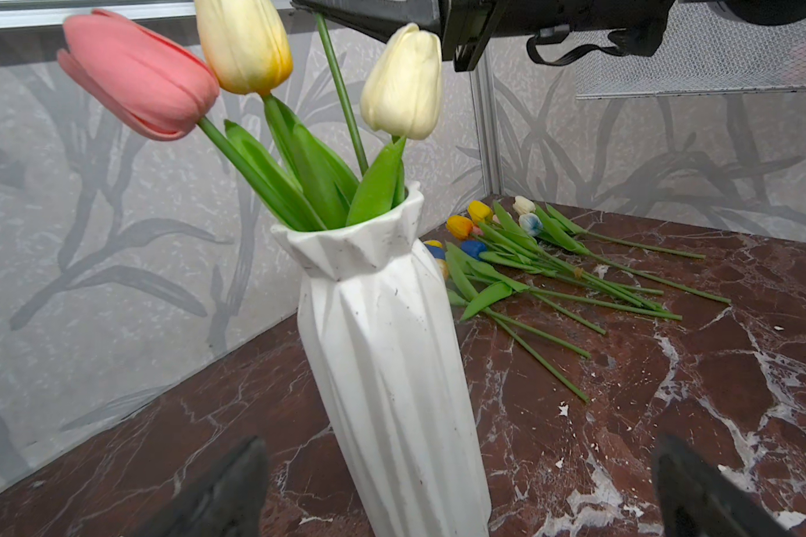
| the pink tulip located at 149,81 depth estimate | 134 millimetres |
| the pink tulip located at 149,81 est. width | 30 millimetres |
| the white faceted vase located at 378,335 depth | 178 millimetres |
